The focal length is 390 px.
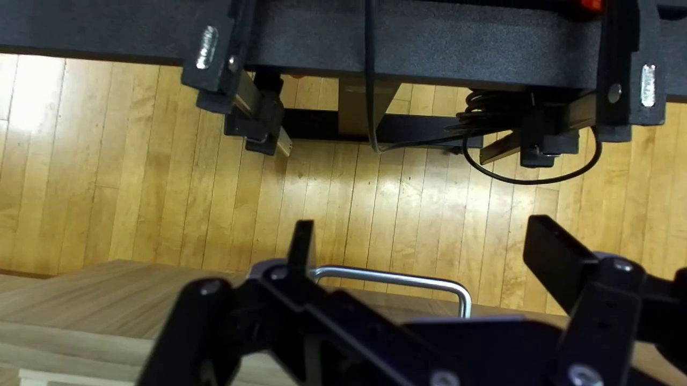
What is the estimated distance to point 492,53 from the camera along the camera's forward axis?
221mm

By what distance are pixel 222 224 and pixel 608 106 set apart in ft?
2.984

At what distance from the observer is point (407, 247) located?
0.988 metres

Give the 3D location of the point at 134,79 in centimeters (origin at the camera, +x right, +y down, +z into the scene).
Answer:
(-53.5, -27.5, 98.5)

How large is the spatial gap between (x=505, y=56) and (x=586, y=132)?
0.951 meters

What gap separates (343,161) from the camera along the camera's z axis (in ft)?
3.253

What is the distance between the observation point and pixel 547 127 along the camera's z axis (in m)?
0.254

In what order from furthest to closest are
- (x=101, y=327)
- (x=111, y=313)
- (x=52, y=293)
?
(x=52, y=293) > (x=111, y=313) > (x=101, y=327)

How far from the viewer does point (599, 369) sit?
2.70 inches

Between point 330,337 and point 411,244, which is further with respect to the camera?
point 411,244

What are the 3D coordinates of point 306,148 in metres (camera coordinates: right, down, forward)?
(-0.104, -0.101, 0.990)

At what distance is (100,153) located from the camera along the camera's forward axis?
3.206ft

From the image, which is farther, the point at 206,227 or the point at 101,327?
the point at 206,227

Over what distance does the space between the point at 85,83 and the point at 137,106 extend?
0.464 feet

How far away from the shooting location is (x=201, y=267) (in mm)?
972

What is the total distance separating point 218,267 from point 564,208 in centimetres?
88.9

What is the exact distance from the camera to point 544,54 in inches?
8.69
